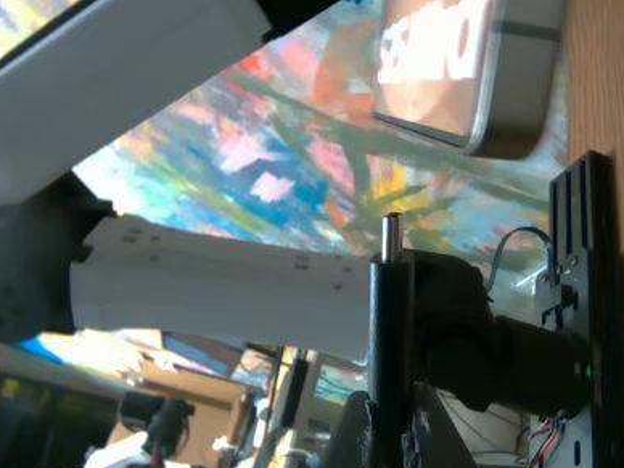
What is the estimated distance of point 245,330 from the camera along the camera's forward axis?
31.7 cm

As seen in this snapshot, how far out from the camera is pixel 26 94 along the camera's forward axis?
0.845ft

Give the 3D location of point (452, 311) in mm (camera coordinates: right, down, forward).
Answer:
(86, 47, 309)

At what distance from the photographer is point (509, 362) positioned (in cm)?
32.6

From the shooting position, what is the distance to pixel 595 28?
0.540 metres

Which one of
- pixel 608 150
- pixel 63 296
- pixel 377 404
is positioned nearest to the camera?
pixel 377 404

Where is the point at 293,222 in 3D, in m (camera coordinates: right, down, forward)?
(-0.046, -0.032, 1.482)

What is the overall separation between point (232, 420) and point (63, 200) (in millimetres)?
3296

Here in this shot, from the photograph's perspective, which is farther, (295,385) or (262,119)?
(295,385)

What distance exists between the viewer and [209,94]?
111.8 centimetres

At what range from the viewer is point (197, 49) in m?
0.242

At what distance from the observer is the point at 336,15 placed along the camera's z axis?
2.821 feet

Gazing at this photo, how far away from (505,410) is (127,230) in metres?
0.274

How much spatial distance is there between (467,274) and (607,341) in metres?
0.115

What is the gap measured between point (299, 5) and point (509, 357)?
245mm

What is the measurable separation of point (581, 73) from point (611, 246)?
0.248 meters

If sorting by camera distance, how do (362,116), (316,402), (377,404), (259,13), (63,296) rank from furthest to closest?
(316,402)
(362,116)
(63,296)
(259,13)
(377,404)

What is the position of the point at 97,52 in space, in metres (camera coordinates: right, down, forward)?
(-0.095, -0.081, 0.246)

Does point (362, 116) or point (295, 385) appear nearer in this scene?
point (362, 116)

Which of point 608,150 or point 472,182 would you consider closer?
point 608,150

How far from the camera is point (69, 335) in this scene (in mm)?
320

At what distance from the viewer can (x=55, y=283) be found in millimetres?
302

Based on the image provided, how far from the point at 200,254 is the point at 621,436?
29.5cm
